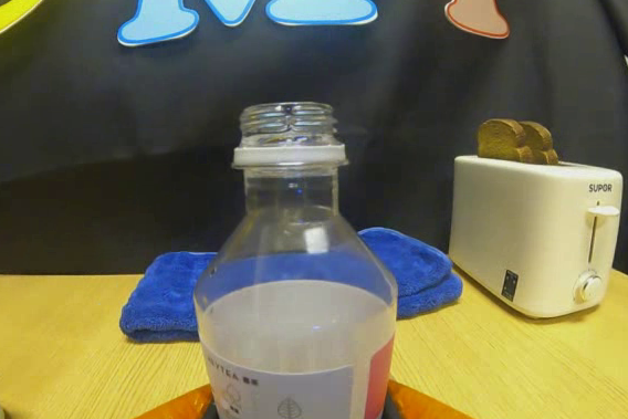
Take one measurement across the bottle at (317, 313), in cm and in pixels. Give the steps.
Actual span ≈ 5.2 cm
Edges: (197, 313), (395, 313)
Span in pixels = 395 − 197 = 198 px
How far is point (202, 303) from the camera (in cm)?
9.1
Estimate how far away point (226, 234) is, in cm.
46.3
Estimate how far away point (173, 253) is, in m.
0.42
